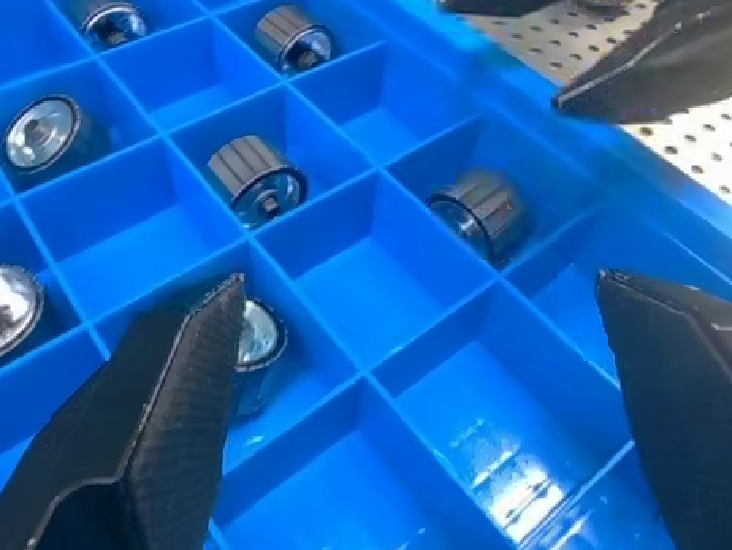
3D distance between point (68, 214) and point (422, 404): 13 centimeters.
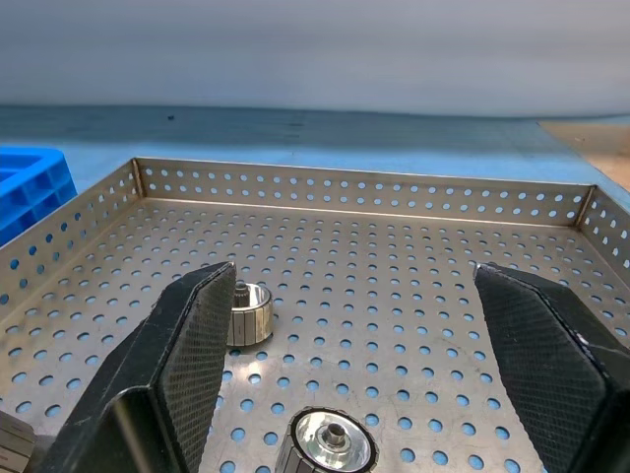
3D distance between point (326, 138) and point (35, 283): 36 centimeters.
